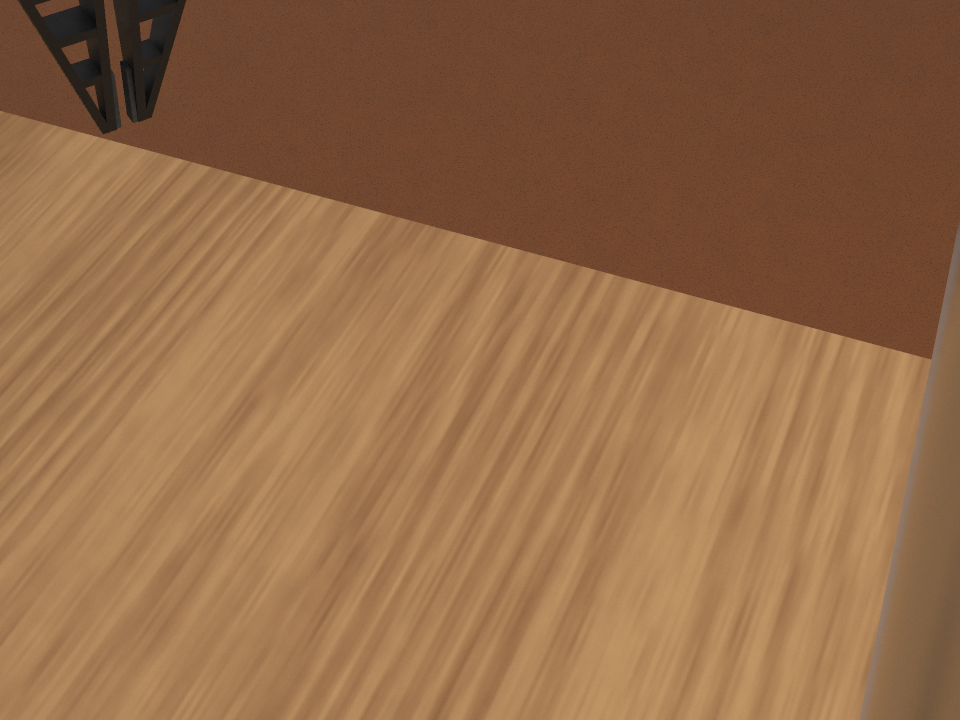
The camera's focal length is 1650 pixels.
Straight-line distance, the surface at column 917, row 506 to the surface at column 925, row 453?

~5 mm

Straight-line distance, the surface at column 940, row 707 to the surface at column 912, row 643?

~6 mm

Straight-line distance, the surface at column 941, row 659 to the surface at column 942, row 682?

~2 mm

